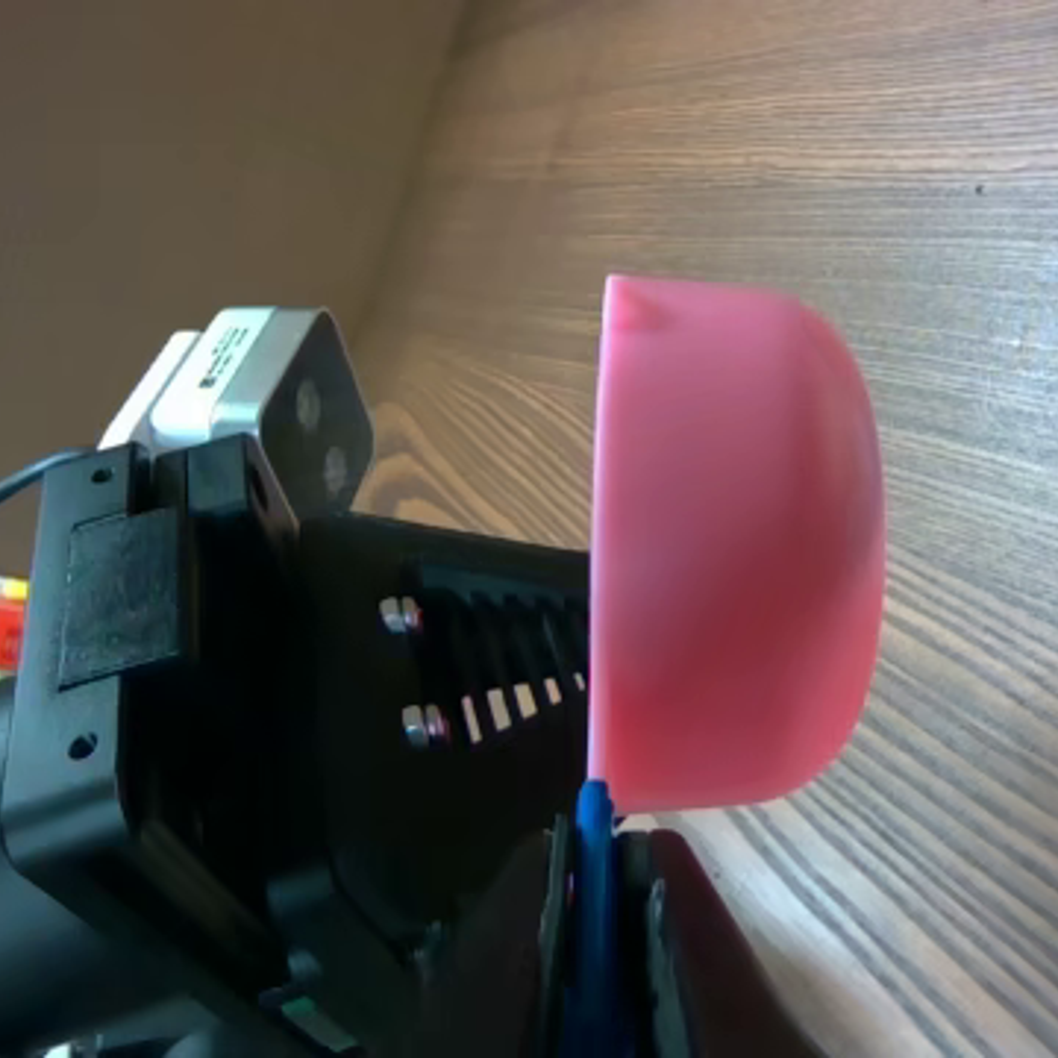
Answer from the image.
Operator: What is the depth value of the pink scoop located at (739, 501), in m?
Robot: 0.109
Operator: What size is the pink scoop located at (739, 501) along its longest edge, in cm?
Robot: 6.5
